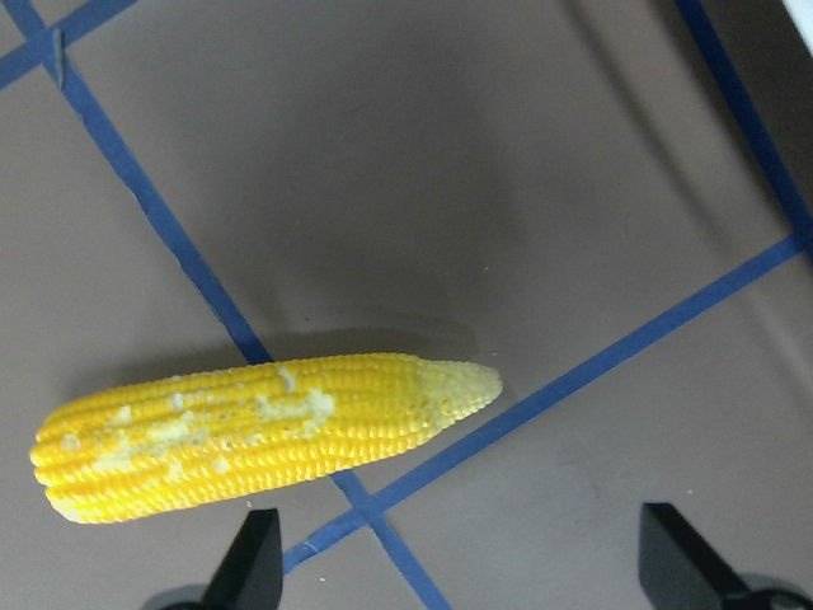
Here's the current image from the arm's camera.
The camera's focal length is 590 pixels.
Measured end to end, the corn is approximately 0.184 m.
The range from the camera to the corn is 0.222 m.
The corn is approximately 0.048 m in width.
